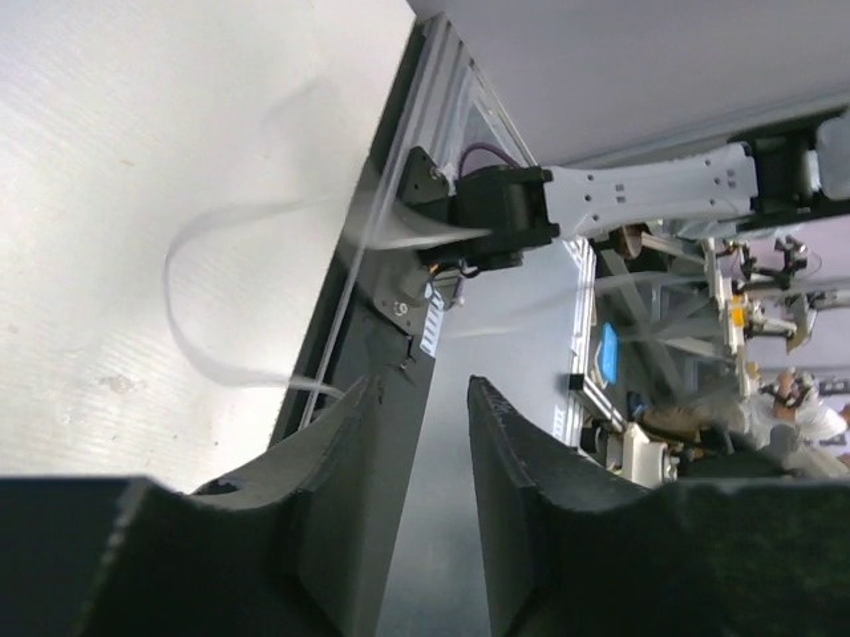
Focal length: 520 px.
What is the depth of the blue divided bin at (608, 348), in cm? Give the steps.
Physical span ≈ 41.8 cm
Opposite edges: (607, 382), (610, 324)
Span in the image = √((610 - 607)² + (382 - 324)²) = 58 px
Distance = focal length × physical span / span in the image = 520 × 41.8 / 58 = 374.8 cm
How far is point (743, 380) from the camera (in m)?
3.837
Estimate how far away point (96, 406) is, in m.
0.284
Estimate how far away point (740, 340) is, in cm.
346.8
